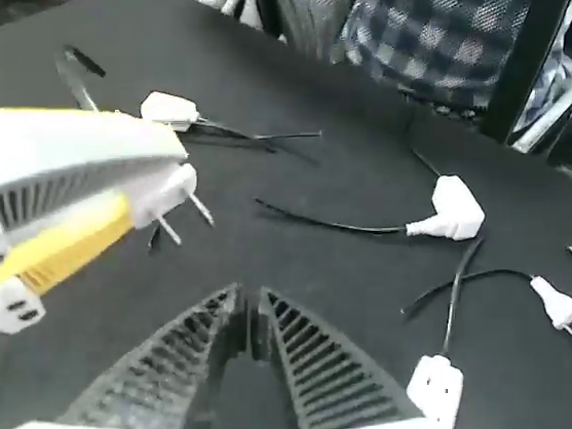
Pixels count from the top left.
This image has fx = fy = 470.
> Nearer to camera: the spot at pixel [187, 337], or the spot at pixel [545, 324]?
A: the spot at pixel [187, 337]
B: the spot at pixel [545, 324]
A
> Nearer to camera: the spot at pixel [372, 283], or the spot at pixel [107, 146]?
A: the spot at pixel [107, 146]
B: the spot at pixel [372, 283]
A
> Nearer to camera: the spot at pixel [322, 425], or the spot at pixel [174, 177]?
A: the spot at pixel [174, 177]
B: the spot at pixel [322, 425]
B
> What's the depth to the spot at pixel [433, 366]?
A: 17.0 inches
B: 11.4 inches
B
